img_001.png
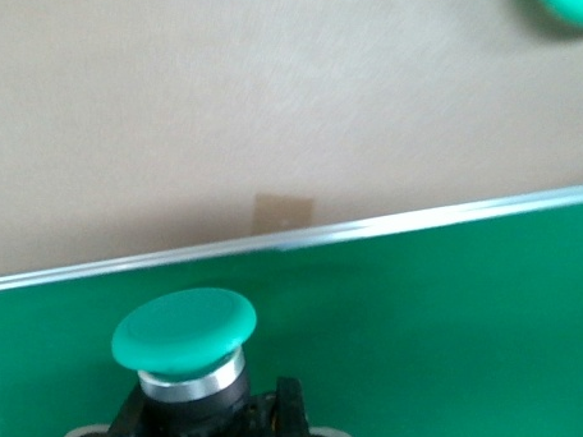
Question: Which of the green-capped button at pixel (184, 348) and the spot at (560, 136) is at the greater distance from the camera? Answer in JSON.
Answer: {"value": "spot at (560, 136)"}

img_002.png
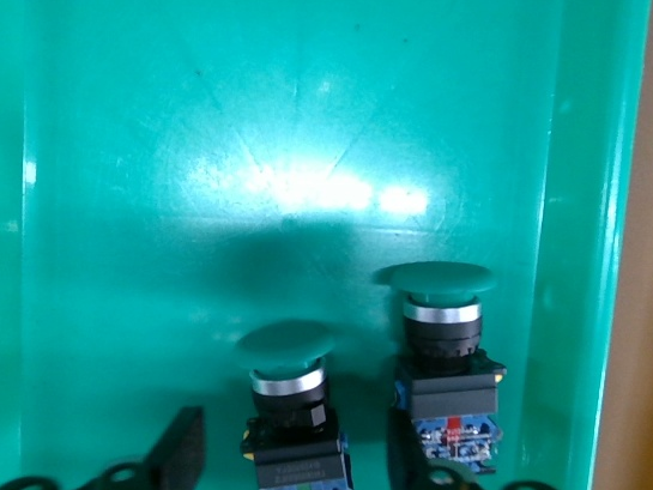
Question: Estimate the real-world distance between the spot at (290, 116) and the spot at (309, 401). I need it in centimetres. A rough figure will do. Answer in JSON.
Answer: {"value_cm": 11}

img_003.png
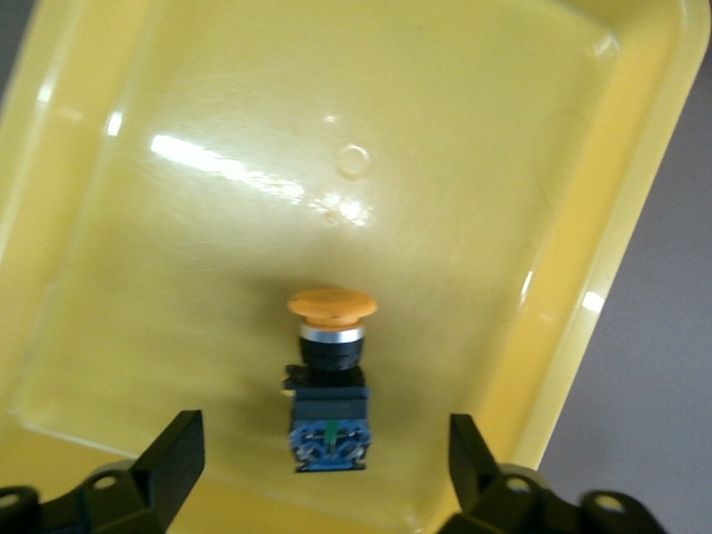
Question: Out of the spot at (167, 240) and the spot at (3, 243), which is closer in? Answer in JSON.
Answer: {"value": "spot at (3, 243)"}

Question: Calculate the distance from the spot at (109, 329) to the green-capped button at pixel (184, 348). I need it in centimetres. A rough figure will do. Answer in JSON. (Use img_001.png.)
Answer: {"value_cm": 7}

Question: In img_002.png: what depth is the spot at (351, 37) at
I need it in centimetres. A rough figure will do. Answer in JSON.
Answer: {"value_cm": 19}

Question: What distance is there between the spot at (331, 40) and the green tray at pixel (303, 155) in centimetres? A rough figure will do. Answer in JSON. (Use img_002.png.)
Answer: {"value_cm": 5}

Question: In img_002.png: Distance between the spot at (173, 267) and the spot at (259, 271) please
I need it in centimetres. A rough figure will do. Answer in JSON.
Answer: {"value_cm": 3}

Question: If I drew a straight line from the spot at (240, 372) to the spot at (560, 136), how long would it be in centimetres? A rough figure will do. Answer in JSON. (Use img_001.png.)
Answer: {"value_cm": 20}

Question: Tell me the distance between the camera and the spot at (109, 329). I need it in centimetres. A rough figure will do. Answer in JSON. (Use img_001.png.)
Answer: {"value_cm": 18}

